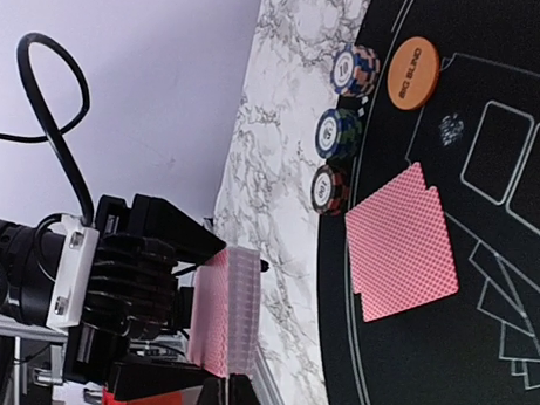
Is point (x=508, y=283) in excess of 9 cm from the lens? Yep
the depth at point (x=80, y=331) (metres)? 0.178 m
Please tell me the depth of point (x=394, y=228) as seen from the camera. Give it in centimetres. 25.4 cm
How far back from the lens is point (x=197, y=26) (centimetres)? 59.3 cm
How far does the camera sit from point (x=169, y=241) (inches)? 8.2 in
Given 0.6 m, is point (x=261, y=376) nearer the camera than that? Yep
